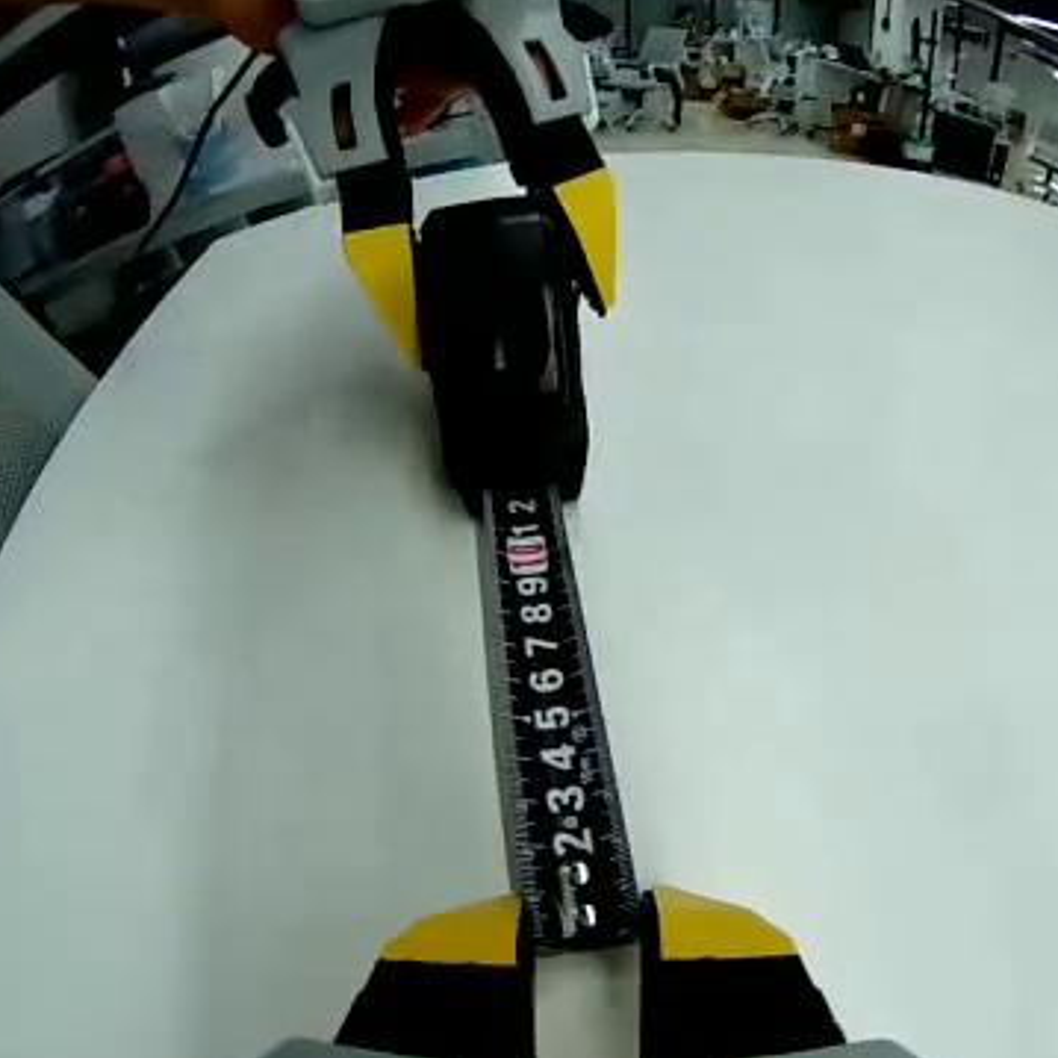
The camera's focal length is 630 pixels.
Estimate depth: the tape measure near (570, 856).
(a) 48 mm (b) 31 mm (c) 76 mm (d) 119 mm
d
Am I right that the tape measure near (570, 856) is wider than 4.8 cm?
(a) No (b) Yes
a
